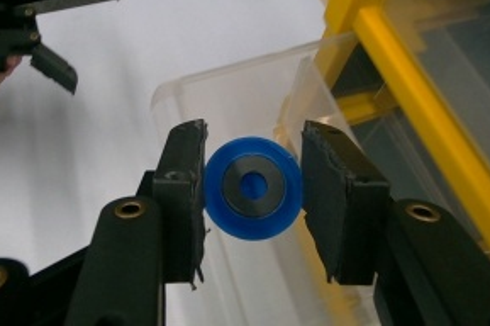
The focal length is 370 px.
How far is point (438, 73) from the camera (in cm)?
14.7
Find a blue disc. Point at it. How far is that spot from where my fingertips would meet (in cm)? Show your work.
Where the fingertips would meet: pixel (245, 143), depth ≈ 11.2 cm
Blue disc: pixel (253, 177), depth ≈ 8.6 cm
Forward = object depth - fingertip depth = 8.6 - 11.2 = -2.6 cm
Right of the fingertips ≈ 0.0 cm
Down from the fingertips ≈ 0.6 cm
Total distance = sqrt(forward^2 + right^2 + down^2) = sqrt((-2.6)^2 + 0.0^2 + 0.6^2) = 2.7 cm
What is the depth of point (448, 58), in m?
0.142
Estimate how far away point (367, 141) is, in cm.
26.3
